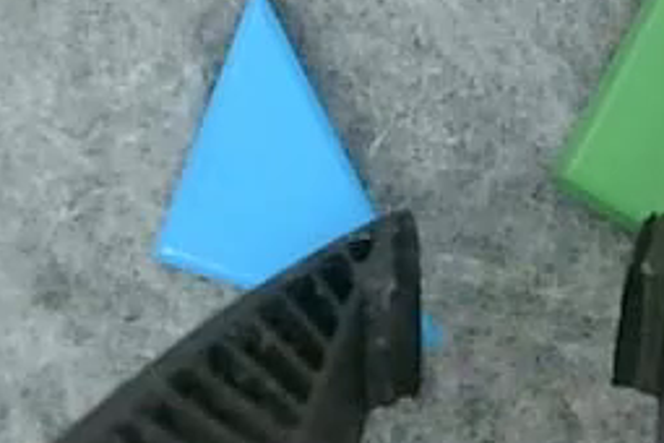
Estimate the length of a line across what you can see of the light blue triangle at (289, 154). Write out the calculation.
True size ~ 2.0 cm
Endpoints: (198, 120), (359, 180)
Size in pixels = sqrt((359 - 198)**2 + (180 - 120)**2) = 172 px
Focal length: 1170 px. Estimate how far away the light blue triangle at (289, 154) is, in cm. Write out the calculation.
Depth = focal length * true size / size in pixels = 1170 * 2.0 / 172 = 13.6 cm
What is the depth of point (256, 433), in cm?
9.8
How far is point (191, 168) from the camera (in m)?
0.138
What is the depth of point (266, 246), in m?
0.138
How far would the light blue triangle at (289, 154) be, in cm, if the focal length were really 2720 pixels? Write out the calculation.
Depth = focal length * true size / size in pixels = 2720 * 2.0 / 172 = 31.6 cm
